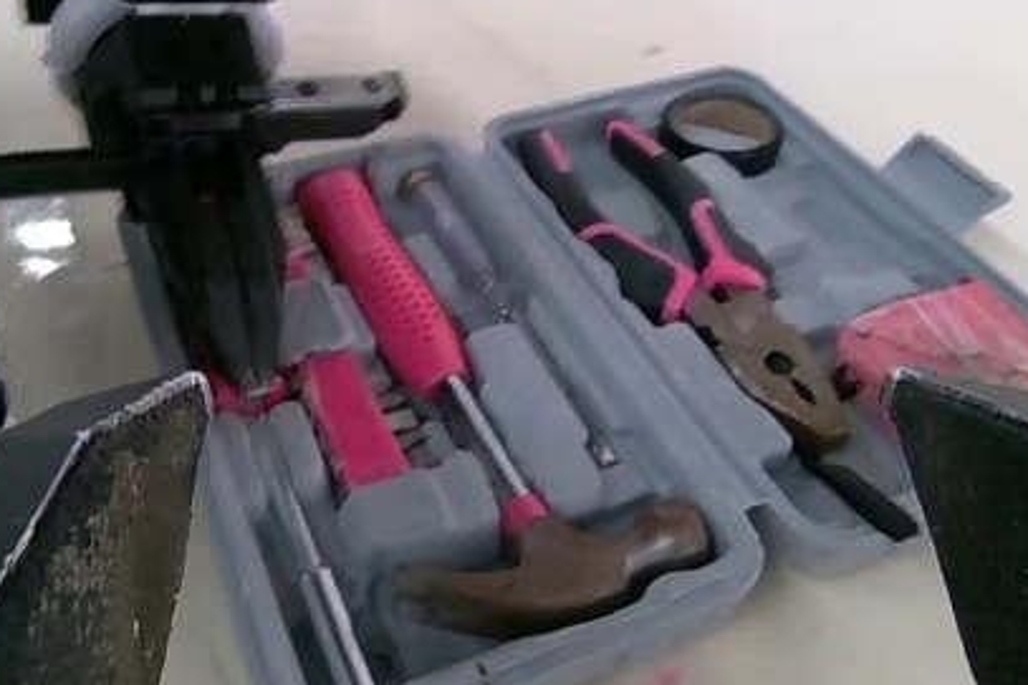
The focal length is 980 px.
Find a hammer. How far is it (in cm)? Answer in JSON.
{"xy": [572, 577], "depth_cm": 23.1}
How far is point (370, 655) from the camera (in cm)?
22.2
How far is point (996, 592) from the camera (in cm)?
8.3
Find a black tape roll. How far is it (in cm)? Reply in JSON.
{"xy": [708, 122], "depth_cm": 37.2}
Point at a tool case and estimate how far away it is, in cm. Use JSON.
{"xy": [612, 408], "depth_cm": 27.1}
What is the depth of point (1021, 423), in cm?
7.9
